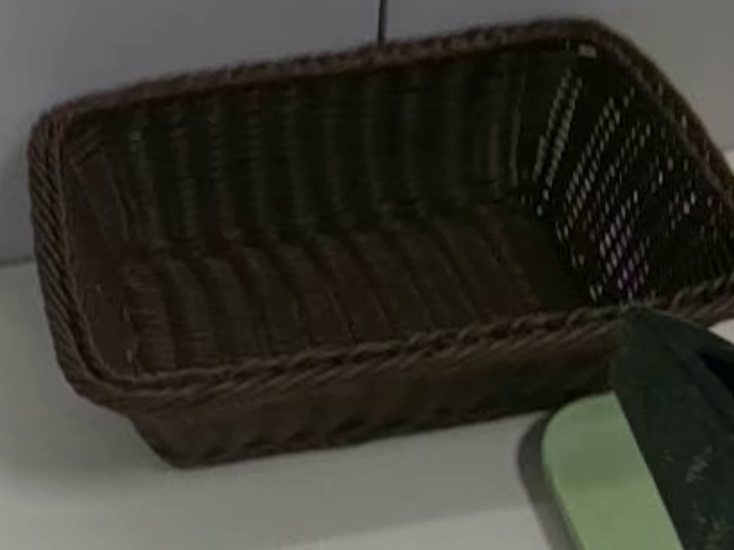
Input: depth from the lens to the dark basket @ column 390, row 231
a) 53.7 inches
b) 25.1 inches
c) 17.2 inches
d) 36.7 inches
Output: b)
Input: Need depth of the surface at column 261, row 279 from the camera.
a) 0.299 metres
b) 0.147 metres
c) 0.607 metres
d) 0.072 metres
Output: c)
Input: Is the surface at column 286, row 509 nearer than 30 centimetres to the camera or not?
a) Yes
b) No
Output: b)
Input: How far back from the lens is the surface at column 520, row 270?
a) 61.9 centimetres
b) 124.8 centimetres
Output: a)
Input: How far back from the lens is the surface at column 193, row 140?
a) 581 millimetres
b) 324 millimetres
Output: a)
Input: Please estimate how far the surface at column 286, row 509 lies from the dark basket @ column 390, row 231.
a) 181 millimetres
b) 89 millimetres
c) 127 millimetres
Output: a)
